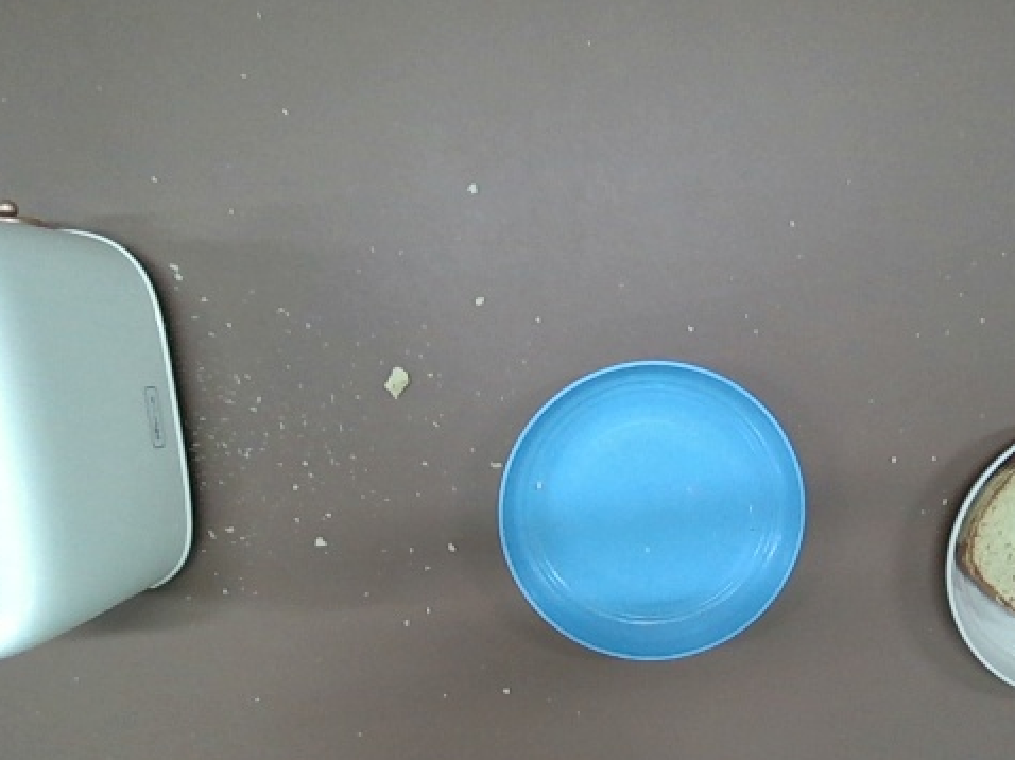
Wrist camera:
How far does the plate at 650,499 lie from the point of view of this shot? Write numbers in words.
Fifty-five centimetres.

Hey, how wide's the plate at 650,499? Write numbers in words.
Twenty centimetres.

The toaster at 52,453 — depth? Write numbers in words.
Forty centimetres.

